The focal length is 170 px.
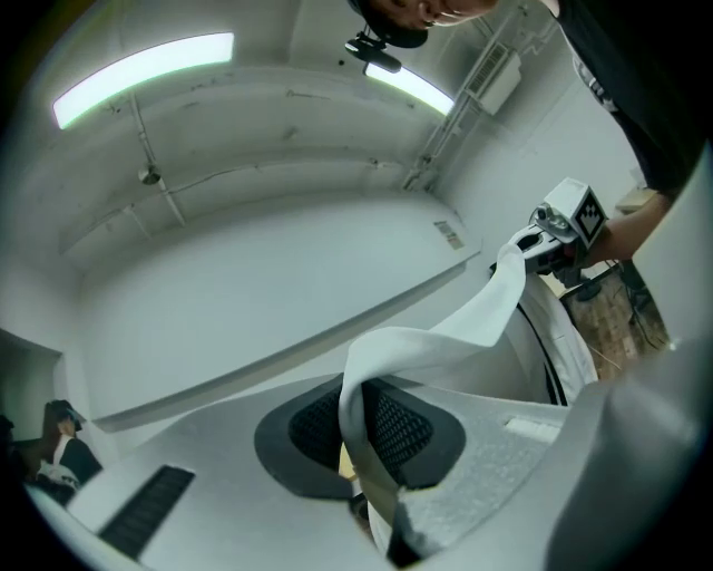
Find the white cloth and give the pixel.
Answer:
(384, 368)

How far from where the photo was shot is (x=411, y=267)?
6.087 ft

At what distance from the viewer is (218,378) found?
92.6cm

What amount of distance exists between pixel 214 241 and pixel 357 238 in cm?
143.1

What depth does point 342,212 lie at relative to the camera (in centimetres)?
190.7

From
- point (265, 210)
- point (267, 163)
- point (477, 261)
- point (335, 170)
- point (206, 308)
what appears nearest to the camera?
point (206, 308)

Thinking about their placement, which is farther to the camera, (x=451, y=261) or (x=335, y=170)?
(x=451, y=261)

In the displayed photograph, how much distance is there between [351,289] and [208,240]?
1.445m

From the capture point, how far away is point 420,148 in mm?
2262

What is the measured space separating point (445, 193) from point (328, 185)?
2322mm

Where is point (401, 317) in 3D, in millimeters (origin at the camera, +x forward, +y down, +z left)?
(1690, 293, -457)

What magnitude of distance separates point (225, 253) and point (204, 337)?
736mm

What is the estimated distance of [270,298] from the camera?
48.93 inches

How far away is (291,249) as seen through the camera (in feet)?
4.886

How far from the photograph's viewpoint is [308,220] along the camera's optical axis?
169.8 cm

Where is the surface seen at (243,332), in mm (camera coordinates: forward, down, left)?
(1075, 320, 825)

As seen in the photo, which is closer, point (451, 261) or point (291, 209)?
point (291, 209)

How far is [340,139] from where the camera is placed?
1669mm
